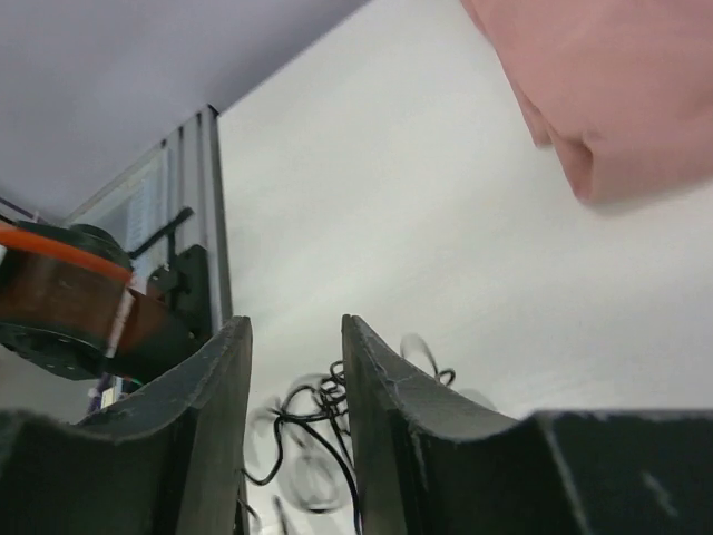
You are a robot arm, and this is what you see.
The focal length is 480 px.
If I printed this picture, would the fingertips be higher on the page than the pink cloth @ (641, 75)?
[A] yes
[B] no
B
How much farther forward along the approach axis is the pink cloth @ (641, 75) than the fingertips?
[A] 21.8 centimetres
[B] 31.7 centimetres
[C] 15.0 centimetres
C
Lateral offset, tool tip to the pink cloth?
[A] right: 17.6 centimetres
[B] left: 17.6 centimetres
A
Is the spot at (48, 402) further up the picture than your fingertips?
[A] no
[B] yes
A
